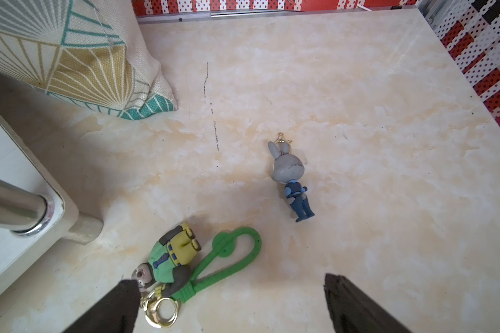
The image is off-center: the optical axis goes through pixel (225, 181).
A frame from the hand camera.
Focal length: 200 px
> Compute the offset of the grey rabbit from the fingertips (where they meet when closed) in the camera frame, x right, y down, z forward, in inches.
(2.3, -2.3, 4.3)
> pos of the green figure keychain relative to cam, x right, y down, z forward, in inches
(-0.3, 2.3, 7.9)
